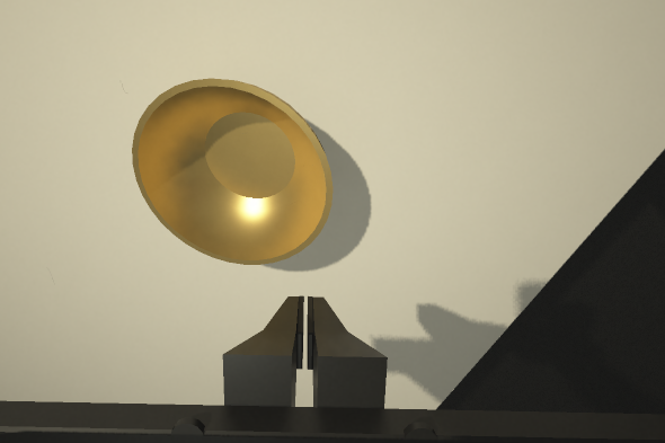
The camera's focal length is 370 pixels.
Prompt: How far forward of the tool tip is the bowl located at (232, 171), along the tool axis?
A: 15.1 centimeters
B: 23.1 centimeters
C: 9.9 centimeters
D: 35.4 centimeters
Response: C

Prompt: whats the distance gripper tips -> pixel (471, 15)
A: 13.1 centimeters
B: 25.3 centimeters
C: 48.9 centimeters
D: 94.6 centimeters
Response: A

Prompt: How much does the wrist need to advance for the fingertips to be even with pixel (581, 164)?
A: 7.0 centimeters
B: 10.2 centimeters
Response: A

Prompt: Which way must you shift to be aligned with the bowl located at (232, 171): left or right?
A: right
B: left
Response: B

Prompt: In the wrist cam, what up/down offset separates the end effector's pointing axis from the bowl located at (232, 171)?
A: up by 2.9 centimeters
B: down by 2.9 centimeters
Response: A

